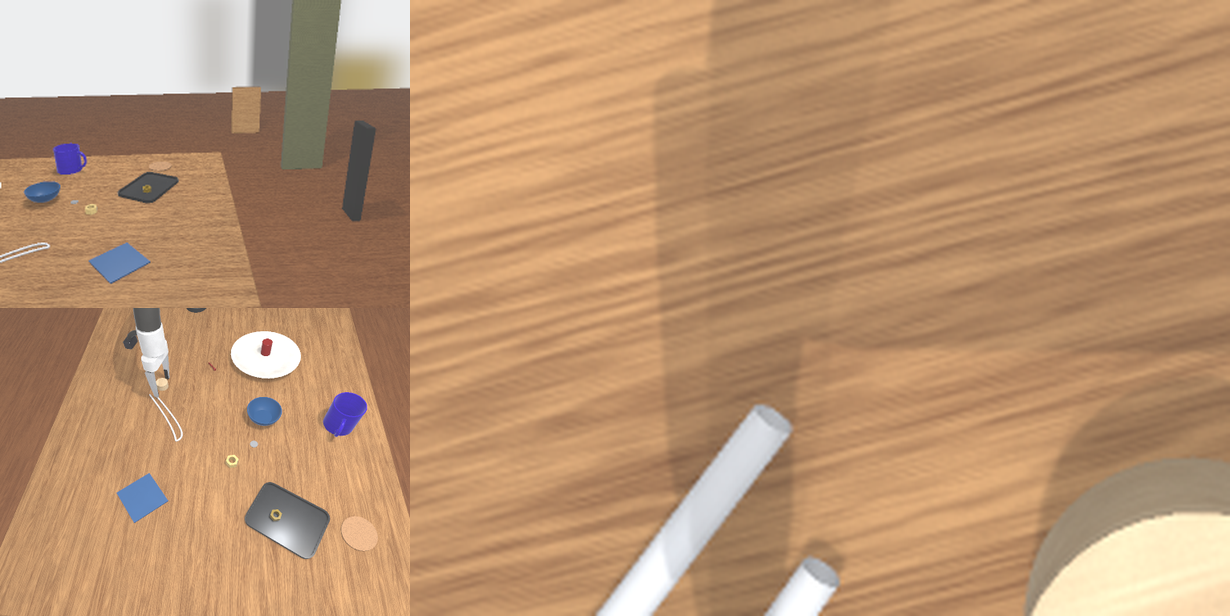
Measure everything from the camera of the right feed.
Operator: i need the depth for the spot at x=1056, y=256
Robot: 0.158 meters
Operator: i need the depth for the spot at x=587, y=184
Robot: 0.168 meters
Operator: i need the depth for the spot at x=687, y=592
Robot: 0.175 meters
Operator: i need the depth for the spot at x=1038, y=120
Robot: 0.155 meters
Operator: i need the depth for the spot at x=729, y=557
Robot: 0.173 meters
Operator: i need the depth for the spot at x=662, y=363
Robot: 0.171 meters
Operator: Depth to the spot at x=1059, y=416, please.
Robot: 0.161 meters
